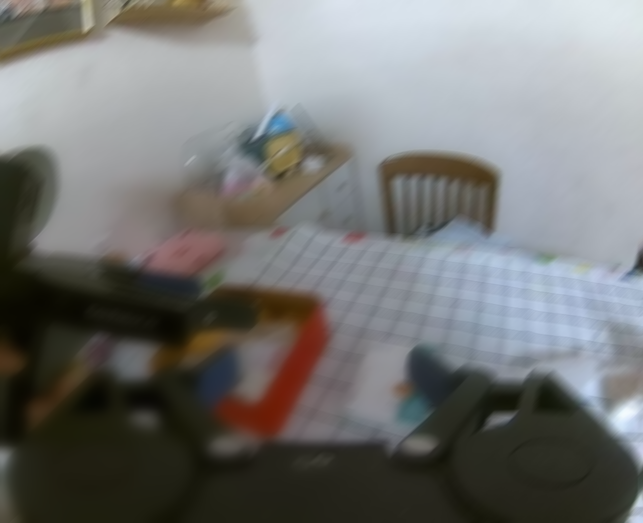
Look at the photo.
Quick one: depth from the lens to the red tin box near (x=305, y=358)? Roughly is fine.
15 in.
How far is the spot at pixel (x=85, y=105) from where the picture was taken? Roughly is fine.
24 in.
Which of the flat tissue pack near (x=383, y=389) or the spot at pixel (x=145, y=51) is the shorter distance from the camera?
The flat tissue pack near (x=383, y=389).
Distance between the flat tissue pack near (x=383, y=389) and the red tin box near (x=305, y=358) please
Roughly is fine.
4 in.
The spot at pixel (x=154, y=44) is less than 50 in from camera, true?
Yes.
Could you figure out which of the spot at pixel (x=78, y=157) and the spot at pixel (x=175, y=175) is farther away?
The spot at pixel (x=175, y=175).
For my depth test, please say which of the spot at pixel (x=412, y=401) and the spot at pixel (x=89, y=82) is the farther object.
The spot at pixel (x=89, y=82).
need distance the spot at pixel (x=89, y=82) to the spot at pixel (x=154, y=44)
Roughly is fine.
11 in.
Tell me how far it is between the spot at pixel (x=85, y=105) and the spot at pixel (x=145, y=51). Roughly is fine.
10 in.
